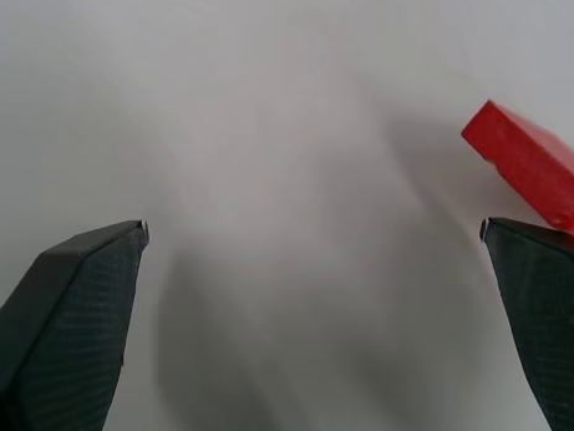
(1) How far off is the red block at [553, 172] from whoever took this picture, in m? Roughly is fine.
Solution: 0.09 m.
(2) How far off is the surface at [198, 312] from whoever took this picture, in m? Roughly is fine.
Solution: 0.11 m.
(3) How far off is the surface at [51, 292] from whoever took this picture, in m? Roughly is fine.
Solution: 0.07 m.
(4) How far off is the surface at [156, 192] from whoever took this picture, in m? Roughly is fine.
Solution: 0.12 m.
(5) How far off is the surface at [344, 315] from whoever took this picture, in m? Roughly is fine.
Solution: 0.11 m.
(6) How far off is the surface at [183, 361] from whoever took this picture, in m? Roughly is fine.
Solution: 0.10 m.
